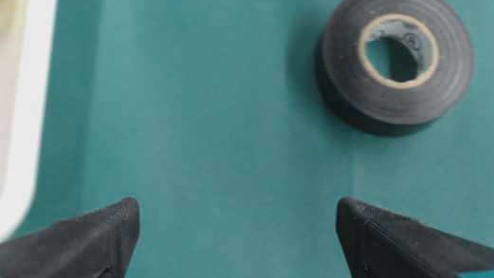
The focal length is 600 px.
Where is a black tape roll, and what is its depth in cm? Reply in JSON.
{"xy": [403, 12], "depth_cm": 27.9}
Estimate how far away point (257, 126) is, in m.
0.28
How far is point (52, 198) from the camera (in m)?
0.26
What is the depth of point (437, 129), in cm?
28.6
